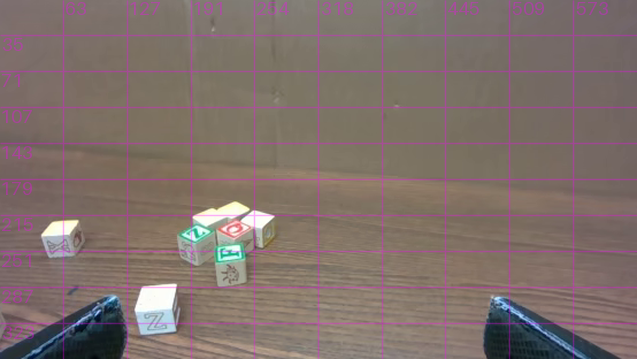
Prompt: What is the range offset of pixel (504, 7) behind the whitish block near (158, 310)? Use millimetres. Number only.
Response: 206

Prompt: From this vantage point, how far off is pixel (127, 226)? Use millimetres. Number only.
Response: 473

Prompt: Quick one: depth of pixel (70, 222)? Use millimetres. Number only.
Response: 422

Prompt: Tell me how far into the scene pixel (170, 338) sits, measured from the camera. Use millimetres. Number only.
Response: 314

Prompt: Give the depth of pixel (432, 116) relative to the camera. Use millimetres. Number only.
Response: 588

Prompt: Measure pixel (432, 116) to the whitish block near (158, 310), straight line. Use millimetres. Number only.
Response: 469

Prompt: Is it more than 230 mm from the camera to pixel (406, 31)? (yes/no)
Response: Yes

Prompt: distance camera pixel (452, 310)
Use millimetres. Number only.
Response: 359

